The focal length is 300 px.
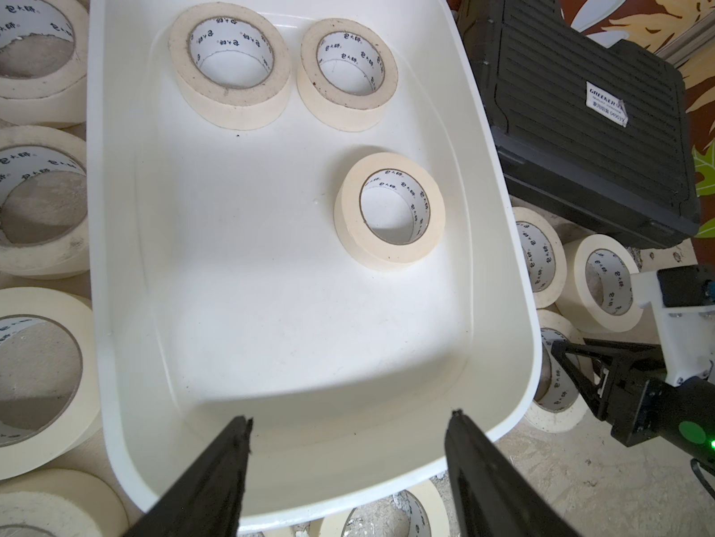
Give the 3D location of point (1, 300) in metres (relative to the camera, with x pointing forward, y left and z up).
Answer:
(0.207, 0.250, -0.021)

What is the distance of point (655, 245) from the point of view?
422mm

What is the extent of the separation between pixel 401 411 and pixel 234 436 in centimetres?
23.6

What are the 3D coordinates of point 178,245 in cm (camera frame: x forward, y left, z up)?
(27.6, 16.6, 2.0)

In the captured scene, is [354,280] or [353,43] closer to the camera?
[354,280]

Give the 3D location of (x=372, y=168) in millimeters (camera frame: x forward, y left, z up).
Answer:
(313, -15, 98)

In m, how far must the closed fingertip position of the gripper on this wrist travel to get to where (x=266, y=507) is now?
0.138

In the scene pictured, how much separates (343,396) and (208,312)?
146mm

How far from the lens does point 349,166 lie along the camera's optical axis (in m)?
0.348

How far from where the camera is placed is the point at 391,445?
246 mm

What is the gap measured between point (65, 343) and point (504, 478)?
0.320m

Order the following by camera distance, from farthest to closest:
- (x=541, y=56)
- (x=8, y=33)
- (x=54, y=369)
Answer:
(x=541, y=56) > (x=8, y=33) > (x=54, y=369)

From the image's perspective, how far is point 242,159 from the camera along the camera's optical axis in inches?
12.30

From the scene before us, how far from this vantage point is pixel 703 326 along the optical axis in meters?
0.260

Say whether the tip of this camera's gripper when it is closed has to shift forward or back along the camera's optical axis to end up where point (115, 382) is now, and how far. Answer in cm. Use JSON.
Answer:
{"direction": "forward", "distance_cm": 7.5}

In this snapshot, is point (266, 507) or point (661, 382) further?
point (661, 382)

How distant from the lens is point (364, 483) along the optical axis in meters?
0.205

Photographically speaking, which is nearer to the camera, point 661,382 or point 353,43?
point 661,382

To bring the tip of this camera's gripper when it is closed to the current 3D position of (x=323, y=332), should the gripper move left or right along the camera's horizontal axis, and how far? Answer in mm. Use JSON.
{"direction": "left", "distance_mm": 33}

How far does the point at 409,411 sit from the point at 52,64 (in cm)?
46.3

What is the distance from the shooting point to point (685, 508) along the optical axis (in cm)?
38.7

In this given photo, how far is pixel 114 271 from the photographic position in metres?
0.189

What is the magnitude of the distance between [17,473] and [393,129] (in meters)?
0.432

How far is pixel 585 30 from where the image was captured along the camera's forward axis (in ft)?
1.700

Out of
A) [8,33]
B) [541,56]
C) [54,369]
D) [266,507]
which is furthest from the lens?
[541,56]

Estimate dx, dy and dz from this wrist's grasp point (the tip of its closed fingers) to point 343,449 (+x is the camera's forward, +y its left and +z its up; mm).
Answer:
(154, 11, -91)

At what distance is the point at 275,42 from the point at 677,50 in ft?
2.445
